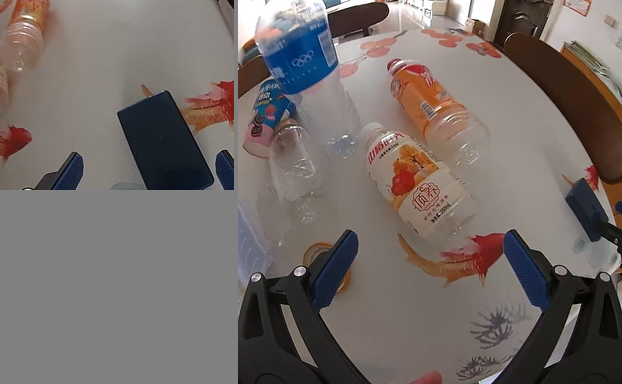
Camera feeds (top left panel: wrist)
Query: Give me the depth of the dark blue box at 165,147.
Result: 14.6 cm
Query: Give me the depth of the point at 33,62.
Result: 26.5 cm
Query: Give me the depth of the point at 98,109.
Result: 20.0 cm
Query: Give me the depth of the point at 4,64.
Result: 24.6 cm
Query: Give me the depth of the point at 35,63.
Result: 26.5 cm
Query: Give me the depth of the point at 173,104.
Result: 16.1 cm
